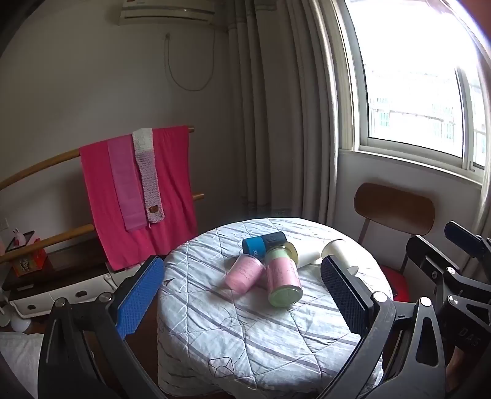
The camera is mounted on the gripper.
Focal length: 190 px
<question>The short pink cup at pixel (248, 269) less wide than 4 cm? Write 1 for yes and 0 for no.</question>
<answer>0</answer>
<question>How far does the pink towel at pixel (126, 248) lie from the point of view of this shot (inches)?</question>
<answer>~39.5 in</answer>
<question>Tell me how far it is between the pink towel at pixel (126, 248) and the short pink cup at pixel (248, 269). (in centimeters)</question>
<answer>~97.6 cm</answer>
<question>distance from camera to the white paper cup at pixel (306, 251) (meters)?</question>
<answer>~0.413 m</answer>
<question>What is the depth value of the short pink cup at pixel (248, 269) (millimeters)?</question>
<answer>~376 mm</answer>
